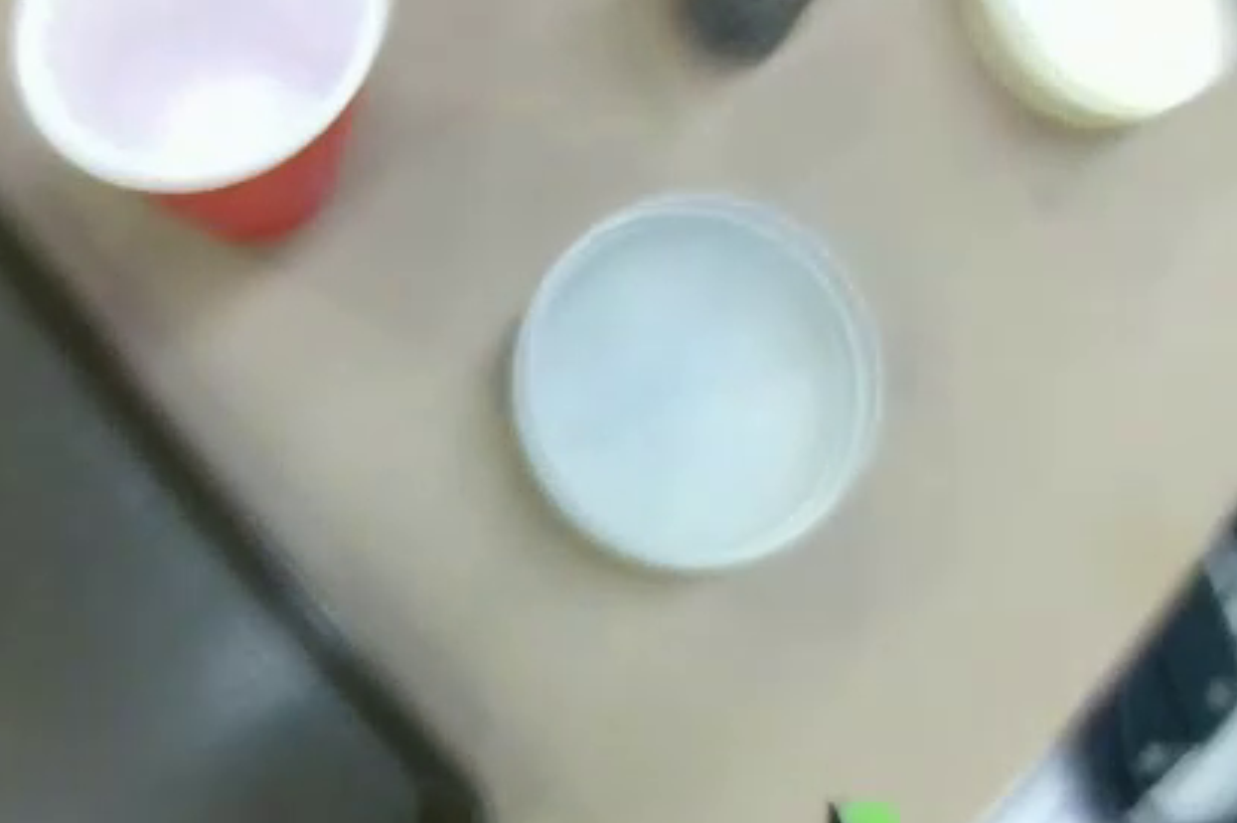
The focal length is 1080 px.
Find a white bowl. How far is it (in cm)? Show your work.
Position in the image: (695, 353)
Edges: (697, 198), (697, 571)
Size in the image = 571 - 198 = 373 px
True size: about 11.6 cm
Distance = focal length * true size / size in the image = 1080 * 11.6 / 373 = 33.6 cm
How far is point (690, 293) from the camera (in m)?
0.334
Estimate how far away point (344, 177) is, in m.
0.344
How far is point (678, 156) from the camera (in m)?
0.354
